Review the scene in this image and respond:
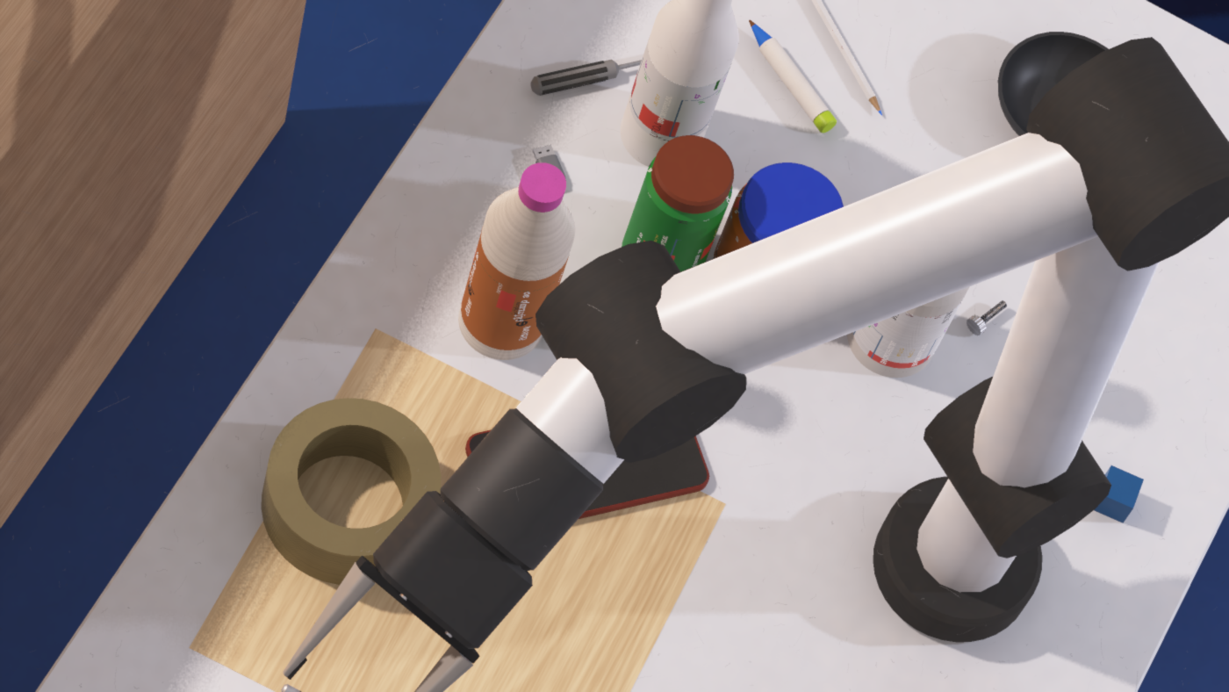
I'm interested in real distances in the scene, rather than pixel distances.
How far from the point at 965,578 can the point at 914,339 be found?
0.590 ft

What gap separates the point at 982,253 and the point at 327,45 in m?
1.73

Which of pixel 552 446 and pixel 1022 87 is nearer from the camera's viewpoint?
pixel 552 446

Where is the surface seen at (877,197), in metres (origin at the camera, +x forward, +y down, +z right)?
(2.036, -0.082, 0.145)

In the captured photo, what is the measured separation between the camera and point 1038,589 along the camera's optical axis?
100.86 inches

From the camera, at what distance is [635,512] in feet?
8.32

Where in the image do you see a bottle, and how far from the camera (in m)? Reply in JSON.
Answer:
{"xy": [517, 264], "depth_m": 2.454}

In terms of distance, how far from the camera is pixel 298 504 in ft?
8.02

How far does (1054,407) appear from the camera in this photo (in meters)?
2.24

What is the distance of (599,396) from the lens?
81.23 inches

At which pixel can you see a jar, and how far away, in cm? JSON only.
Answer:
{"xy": [683, 199], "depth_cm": 251.1}

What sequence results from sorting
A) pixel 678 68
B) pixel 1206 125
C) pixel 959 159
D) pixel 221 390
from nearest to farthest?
pixel 1206 125 → pixel 678 68 → pixel 959 159 → pixel 221 390

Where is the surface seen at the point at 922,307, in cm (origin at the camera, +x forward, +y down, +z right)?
(252.8, -2.6, 21.0)

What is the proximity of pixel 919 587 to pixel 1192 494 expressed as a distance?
23.7cm

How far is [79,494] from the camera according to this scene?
11.088ft

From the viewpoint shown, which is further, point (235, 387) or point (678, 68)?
point (235, 387)

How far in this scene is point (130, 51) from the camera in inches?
114.42

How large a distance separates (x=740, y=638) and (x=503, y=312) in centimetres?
27.3

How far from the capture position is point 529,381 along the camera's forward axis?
257.0 centimetres
